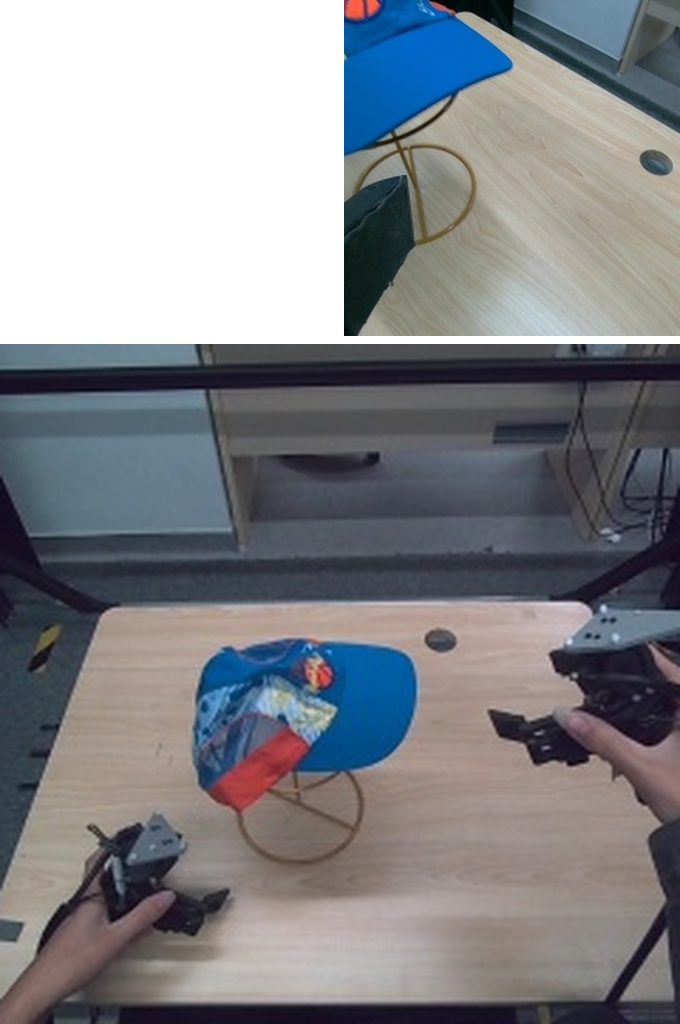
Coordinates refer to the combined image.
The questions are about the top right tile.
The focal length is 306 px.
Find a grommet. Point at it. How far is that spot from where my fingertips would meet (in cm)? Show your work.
Where the fingertips would meet: at (546, 185), depth ≈ 11.2 cm
Grommet: at (655, 160), depth ≈ 46.0 cm
Forward = object depth - fingertip depth = 46.0 - 11.2 = 34.8 cm
Right of the fingertips ≈ 19.2 cm
Down from the fingertips ≈ -1.8 cm
Straight-line distance = sqrt(forward^2 + right^2 + down^2) = sqrt(34.8^2 + 19.2^2 + (-1.8)^2) = 39.8 cm
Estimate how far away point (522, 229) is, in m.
0.379
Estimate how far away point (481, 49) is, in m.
0.198
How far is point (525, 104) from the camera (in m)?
0.521
